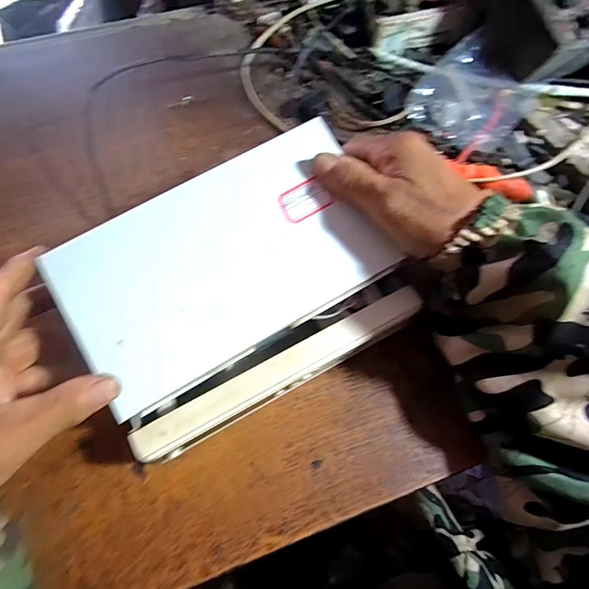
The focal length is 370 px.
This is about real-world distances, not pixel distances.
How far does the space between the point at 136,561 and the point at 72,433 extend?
0.096m

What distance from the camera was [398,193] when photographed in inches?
9.22

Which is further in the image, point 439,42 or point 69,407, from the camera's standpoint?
point 439,42

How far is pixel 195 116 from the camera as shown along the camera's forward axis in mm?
411

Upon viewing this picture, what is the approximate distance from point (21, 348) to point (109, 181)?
0.179 meters

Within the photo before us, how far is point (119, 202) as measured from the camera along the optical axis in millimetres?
347

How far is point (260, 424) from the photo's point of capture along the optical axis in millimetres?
272

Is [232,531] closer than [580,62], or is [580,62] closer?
[232,531]

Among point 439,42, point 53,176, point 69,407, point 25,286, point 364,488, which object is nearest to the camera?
point 69,407

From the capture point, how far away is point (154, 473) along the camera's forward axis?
0.254 m

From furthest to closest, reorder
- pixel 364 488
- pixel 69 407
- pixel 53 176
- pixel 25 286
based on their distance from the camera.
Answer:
pixel 53 176, pixel 364 488, pixel 25 286, pixel 69 407

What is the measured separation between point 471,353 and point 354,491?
0.122m

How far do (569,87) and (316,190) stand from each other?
336 millimetres

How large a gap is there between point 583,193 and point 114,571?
0.482m

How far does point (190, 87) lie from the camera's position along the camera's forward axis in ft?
1.414

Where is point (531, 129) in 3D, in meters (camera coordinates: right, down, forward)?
(0.241, -0.169, 0.391)

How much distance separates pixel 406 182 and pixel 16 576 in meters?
0.316

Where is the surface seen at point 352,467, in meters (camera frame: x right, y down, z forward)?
(0.041, 0.122, 0.263)

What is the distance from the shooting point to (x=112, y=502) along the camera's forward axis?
0.802ft

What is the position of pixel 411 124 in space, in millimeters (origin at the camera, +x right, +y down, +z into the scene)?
(121, -178, 395)

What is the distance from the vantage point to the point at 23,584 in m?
0.199

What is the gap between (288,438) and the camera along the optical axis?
0.268 metres

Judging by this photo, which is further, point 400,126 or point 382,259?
point 400,126
